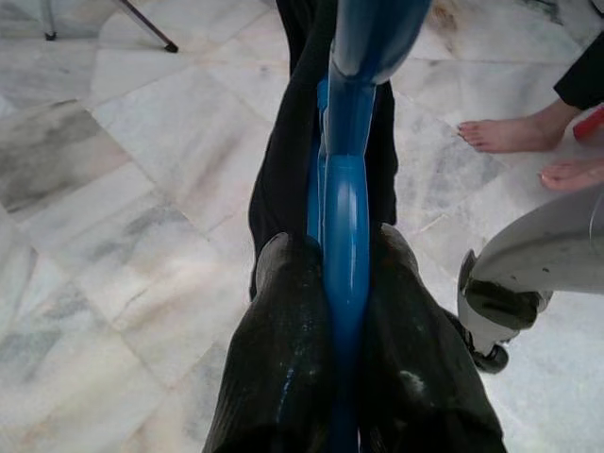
From where this photo was taken, how far away is the blue bar at (344,217), in mm? A rough figure will do. Number only. 74
Is the spot at pixel (13,398) more distant from the camera than 320 mm? True or false? true
What depth does the camera see the spot at pixel (74,357) at, in mm? A rough figure will do. Number only. 793
Report the depth value at the spot at pixel (84,68). [mm] A rough figure will do. Number only. 1106
Find the depth of the spot at pixel (150,51). [mm] A rough figure will do. Number only. 1123
Work out how far the spot at pixel (54,334) is from the camera's viewpoint. [mm] A rough figure will do. Number only. 813
The spot at pixel (63,66) or the spot at pixel (344,366): which one is farther away from the camera? spot at pixel (63,66)
